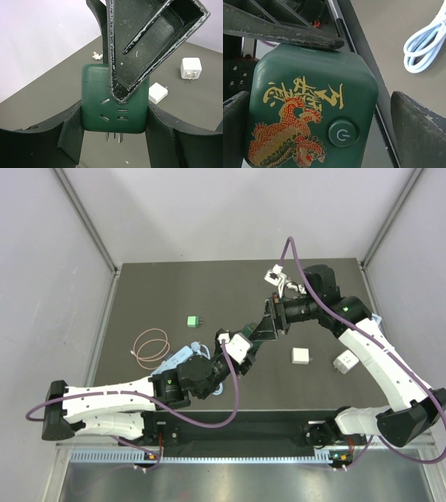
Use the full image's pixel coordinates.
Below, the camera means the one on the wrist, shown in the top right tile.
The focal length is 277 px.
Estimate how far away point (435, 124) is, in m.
0.097
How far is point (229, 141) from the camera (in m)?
0.111
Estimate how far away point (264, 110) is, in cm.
11.9
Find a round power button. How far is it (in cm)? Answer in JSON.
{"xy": [343, 133], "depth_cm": 12.0}
